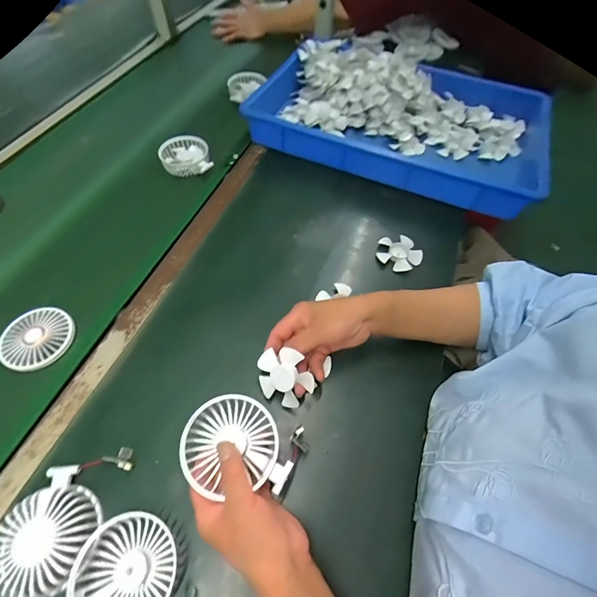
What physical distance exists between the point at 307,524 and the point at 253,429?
0.112 meters

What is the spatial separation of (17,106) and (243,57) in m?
0.651

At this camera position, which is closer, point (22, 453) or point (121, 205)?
point (22, 453)

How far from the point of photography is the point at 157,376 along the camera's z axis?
43.9cm

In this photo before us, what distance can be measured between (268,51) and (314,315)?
102.6cm

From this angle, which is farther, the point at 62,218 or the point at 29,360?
the point at 62,218

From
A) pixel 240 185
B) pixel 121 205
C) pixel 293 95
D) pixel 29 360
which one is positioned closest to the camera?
pixel 29 360

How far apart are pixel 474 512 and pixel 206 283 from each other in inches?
16.56

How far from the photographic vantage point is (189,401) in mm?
444

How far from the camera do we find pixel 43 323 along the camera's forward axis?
1.460 ft

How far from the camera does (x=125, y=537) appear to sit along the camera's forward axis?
1.065 ft

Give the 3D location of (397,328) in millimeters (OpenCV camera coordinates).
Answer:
(120, 36, 397)

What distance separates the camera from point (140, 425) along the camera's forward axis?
0.405m

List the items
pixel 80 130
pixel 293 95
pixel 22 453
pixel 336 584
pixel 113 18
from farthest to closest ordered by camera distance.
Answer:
pixel 113 18 > pixel 293 95 > pixel 80 130 > pixel 22 453 > pixel 336 584

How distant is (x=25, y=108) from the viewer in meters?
0.716

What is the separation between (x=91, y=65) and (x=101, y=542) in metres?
1.029

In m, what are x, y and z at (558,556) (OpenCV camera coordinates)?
(0.160, 0.158, 0.201)

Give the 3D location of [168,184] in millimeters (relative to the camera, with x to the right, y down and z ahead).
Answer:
(-239, -211, 605)

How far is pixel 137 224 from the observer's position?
537 mm

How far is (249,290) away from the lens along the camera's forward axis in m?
0.523

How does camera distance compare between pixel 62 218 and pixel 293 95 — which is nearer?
pixel 62 218

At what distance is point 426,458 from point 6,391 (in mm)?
503

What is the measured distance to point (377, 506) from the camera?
0.346 metres
